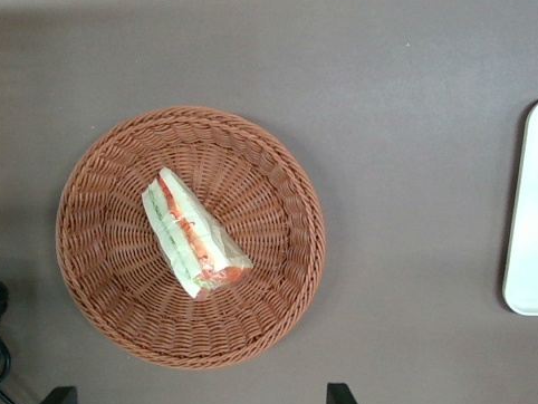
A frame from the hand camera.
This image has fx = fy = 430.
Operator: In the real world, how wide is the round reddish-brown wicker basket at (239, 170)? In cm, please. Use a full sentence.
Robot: Width-wise, the round reddish-brown wicker basket at (239, 170) comes in at 28.9cm.
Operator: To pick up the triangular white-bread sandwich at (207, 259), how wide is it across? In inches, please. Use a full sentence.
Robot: In reality, the triangular white-bread sandwich at (207, 259) is 2.3in wide.
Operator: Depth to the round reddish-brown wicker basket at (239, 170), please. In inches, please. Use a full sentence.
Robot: Measured from the camera, the round reddish-brown wicker basket at (239, 170) is 19.4in away.
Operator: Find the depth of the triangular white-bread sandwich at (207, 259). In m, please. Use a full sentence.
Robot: In camera coordinates, the triangular white-bread sandwich at (207, 259) has a depth of 0.404m.
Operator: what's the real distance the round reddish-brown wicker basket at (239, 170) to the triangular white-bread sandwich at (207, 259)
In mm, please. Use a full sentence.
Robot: In the real scene, the round reddish-brown wicker basket at (239, 170) and the triangular white-bread sandwich at (207, 259) are separated by 131mm, point to point.
